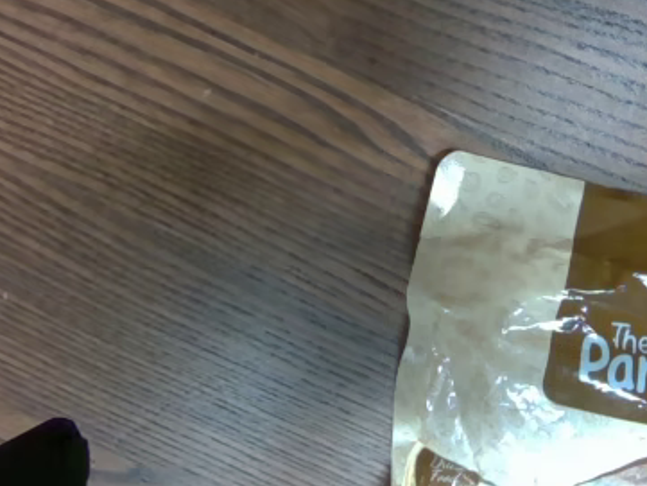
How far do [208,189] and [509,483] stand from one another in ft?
0.448

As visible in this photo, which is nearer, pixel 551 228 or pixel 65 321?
pixel 551 228

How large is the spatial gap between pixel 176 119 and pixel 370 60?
0.064 m

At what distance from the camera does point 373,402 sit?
203 mm

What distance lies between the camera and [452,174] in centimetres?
17.0

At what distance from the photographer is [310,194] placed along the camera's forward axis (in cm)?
18.7

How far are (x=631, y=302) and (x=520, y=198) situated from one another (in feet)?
0.142

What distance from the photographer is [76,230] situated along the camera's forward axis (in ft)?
0.672

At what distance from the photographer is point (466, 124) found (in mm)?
173

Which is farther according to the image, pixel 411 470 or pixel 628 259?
pixel 411 470

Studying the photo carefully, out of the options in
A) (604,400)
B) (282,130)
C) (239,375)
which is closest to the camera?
(604,400)

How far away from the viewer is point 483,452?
18.2 centimetres

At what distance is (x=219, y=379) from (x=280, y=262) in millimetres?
50

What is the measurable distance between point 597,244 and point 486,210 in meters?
0.033

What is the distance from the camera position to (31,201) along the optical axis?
205mm

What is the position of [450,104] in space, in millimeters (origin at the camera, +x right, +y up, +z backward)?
(38, 42, -173)

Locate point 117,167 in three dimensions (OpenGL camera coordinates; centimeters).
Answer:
(-6.6, 2.4, -19.6)

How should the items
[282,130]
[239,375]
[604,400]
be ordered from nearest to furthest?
[604,400] → [282,130] → [239,375]

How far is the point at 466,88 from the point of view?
0.560ft

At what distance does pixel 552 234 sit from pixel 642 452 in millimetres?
72

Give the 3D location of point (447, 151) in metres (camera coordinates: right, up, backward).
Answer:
(0.038, 0.028, -0.176)

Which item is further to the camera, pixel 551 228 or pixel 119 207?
pixel 119 207

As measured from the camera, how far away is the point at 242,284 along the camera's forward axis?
0.654 feet
